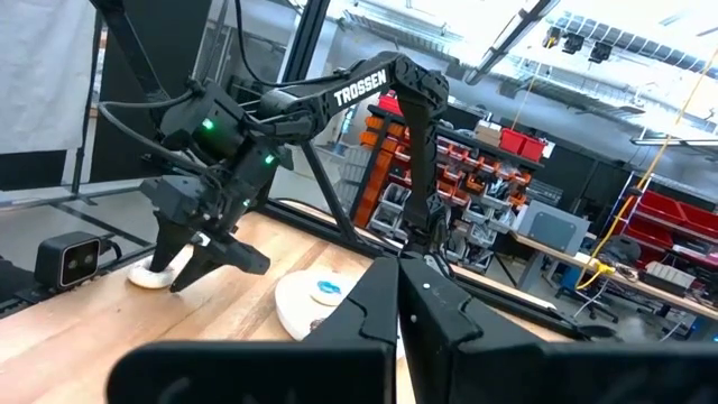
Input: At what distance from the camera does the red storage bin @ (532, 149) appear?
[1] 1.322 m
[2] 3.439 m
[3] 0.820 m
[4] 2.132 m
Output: [4]
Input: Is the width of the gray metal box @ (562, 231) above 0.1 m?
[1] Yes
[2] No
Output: [1]
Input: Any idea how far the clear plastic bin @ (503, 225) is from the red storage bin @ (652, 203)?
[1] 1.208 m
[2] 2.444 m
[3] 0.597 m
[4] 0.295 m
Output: [2]
